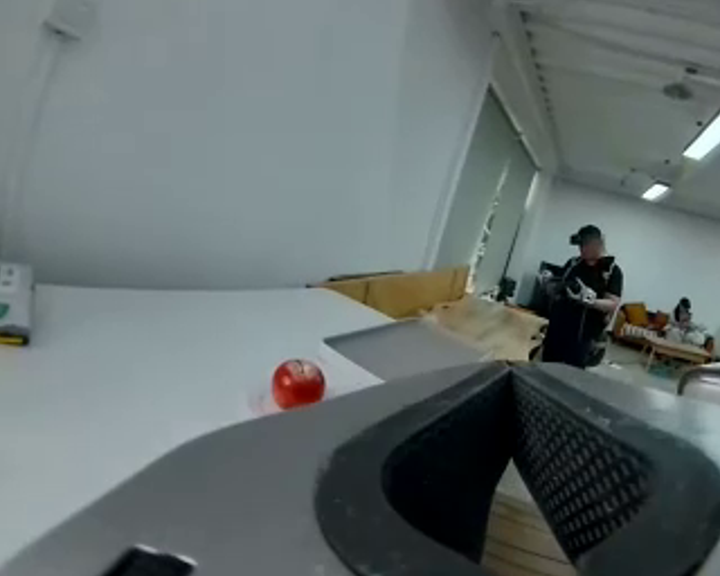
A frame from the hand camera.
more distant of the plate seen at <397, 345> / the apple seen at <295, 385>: plate
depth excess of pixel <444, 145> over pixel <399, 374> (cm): 114
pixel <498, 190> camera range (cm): 341
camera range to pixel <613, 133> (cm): 278
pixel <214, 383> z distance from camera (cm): 58
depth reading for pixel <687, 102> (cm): 154
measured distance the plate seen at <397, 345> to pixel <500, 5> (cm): 187
